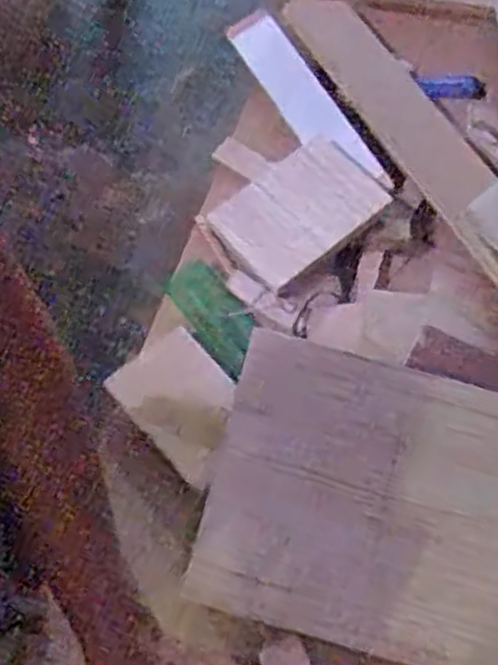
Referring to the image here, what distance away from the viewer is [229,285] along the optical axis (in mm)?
682

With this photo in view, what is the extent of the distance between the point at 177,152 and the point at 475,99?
0.31 metres

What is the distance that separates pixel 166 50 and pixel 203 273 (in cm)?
28.2

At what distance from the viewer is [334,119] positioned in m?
0.75

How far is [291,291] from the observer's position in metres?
0.68

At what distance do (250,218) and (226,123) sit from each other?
123 millimetres

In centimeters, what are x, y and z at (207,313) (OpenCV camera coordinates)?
(-3.6, -1.7, 67.2)

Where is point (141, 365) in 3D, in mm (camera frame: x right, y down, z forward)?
(-89, 27, 638)

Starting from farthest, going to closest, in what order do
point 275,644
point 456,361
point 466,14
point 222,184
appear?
point 466,14, point 222,184, point 456,361, point 275,644

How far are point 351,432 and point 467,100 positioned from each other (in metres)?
0.40

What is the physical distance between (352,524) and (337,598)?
0.170 feet

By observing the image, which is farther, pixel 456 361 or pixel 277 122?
pixel 277 122

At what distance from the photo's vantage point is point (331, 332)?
663 millimetres

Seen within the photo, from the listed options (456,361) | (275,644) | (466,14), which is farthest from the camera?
(466,14)

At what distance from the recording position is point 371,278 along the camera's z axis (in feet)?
2.20

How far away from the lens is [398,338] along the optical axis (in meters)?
0.65

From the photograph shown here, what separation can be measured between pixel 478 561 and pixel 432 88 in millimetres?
481

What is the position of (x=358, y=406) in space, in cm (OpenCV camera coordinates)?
(8.3, 5.5, 59.2)

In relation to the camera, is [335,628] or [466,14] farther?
[466,14]

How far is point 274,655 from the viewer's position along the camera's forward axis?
553mm

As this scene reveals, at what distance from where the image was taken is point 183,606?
56.2cm

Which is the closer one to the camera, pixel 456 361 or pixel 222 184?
pixel 456 361

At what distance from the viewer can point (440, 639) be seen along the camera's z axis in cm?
55.7
